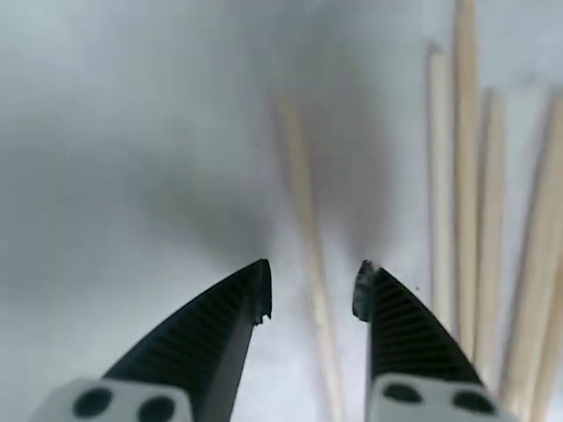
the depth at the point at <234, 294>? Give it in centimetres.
Measured from the camera, the point at <234, 294> is 11.6 centimetres away.
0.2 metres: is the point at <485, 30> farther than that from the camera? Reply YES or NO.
NO
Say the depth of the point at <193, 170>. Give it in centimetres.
From the lens, the point at <193, 170> is about 13.5 centimetres away.
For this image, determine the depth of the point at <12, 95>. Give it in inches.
The depth of the point at <12, 95> is 4.9 inches.
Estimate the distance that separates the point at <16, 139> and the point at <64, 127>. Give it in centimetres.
From the point at <16, 139> to the point at <64, 127> it is 1.6 centimetres.
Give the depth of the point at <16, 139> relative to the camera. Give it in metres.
The range from the camera to the point at <16, 139> is 0.126 metres.
